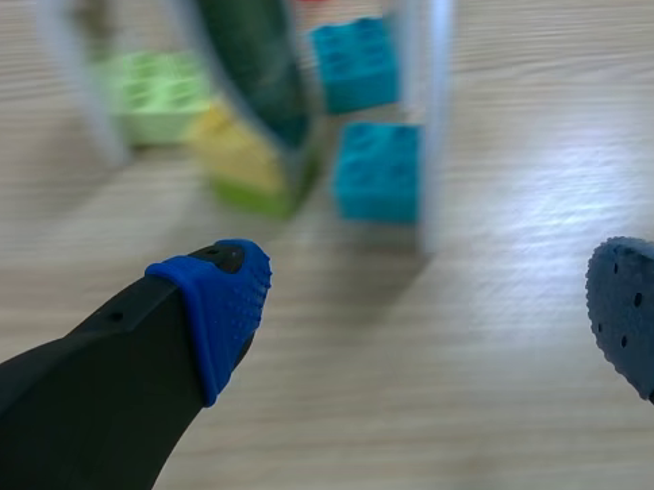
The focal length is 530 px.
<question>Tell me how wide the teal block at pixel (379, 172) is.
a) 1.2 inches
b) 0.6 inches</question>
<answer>a</answer>
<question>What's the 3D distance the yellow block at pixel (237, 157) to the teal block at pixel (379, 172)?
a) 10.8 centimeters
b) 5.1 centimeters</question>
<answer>b</answer>
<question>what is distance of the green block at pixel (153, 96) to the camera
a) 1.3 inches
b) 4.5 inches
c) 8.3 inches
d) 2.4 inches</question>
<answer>c</answer>
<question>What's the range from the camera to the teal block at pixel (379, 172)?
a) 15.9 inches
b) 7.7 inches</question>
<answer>b</answer>
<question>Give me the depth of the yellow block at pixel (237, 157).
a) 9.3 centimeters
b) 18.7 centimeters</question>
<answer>b</answer>
